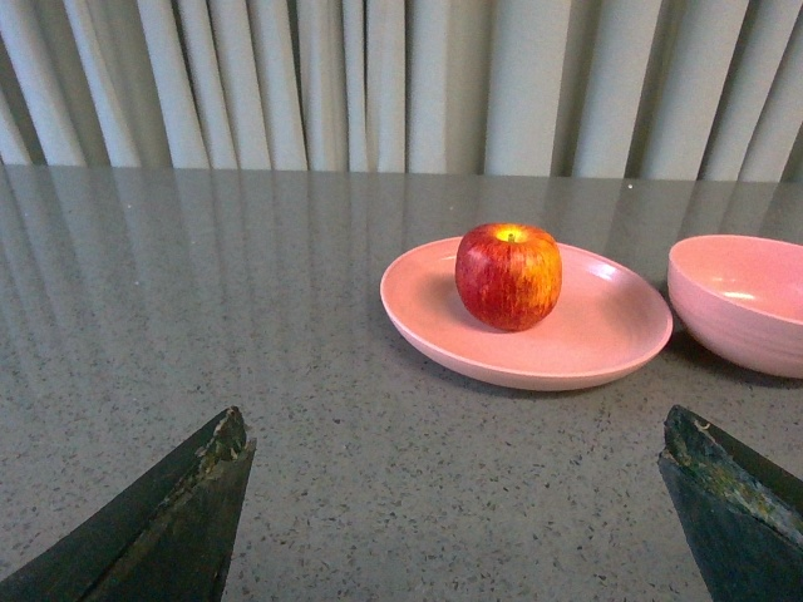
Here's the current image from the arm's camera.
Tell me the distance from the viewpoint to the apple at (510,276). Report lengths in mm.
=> 310 mm
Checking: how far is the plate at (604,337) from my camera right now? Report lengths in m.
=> 0.335 m
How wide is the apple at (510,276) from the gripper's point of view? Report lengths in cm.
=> 6.8 cm
